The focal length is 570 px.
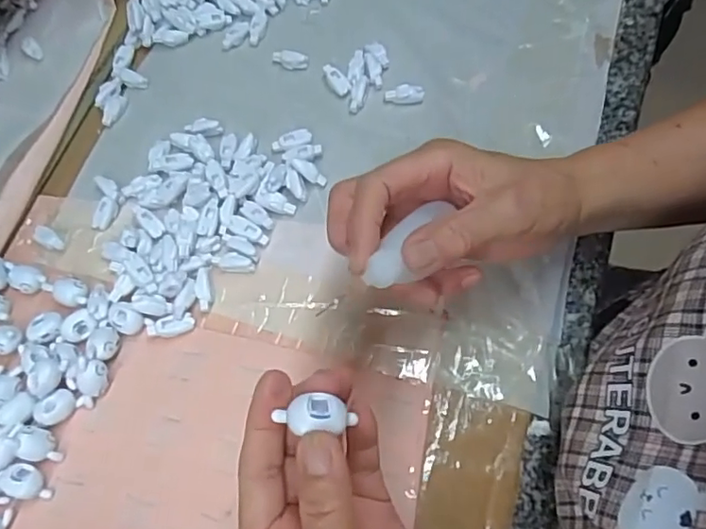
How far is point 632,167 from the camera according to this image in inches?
12.51

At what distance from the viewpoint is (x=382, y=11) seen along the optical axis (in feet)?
1.531

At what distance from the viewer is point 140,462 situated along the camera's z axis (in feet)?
1.086

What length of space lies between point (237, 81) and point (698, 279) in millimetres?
351

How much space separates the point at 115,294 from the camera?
36.0cm

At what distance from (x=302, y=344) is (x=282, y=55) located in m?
0.237

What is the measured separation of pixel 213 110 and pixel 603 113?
295 millimetres

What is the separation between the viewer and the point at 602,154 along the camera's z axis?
323 mm

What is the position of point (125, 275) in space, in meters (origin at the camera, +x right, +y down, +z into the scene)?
(-0.146, 0.007, 0.359)

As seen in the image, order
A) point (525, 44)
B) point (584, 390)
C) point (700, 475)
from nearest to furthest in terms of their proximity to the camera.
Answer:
point (700, 475) → point (584, 390) → point (525, 44)

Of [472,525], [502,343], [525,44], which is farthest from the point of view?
[525,44]

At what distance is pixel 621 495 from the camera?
23.1 cm

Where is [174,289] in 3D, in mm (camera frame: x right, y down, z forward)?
(-115, 16, 359)

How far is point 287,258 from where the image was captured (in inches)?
14.93

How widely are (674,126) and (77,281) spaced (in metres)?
0.384

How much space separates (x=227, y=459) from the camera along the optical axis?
1.082 ft

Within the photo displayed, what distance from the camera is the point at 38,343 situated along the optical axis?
1.154 ft

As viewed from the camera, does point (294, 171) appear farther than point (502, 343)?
Yes

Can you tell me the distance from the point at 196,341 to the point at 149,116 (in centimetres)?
20.0

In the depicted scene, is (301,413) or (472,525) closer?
(301,413)

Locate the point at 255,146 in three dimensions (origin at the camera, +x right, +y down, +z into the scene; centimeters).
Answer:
(-7.1, -8.6, 41.2)

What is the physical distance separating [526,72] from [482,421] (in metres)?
0.267

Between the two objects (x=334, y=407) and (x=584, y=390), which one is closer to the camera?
(x=334, y=407)
